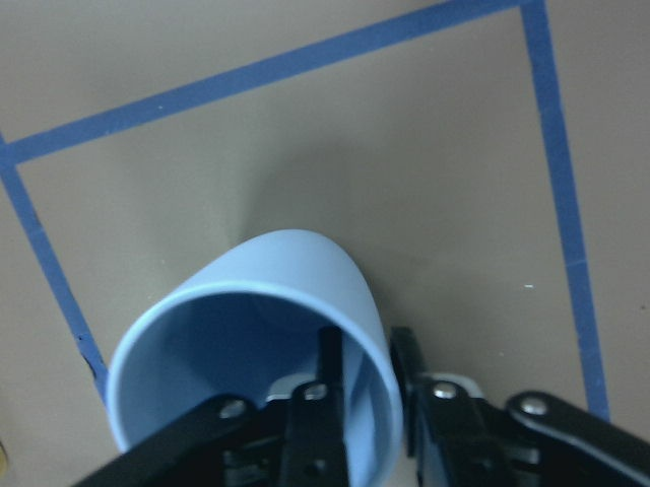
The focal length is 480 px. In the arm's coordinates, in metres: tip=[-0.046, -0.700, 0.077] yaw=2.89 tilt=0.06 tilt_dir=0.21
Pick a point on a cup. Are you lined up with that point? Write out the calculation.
Cup: at (296, 273)
Going straight down, the gripper lands at: (367, 357)
Error right in the image: about -0.020 m
Error up in the image: about 0.035 m
Image right, in the arm's axes = (cos(yaw), sin(yaw)) = (cos(2.89), sin(2.89)) = (-0.969, 0.249)
Image up, in the arm's axes = (-sin(yaw), cos(yaw)) = (-0.249, -0.969)
Move = error right * image right + error up * image up = -0.020 * (-0.969, 0.249) + 0.035 * (-0.249, -0.969) = (0.011, -0.039) m
Target = tip + move = (-0.046, -0.700) + (0.011, -0.039) = (-0.035, -0.739) m
Distance to move = sqrt(0.011^2 + (-0.039)^2) = 0.041 m
Lined up (within 0.02 m)? 0.041 >= 0.02, so no
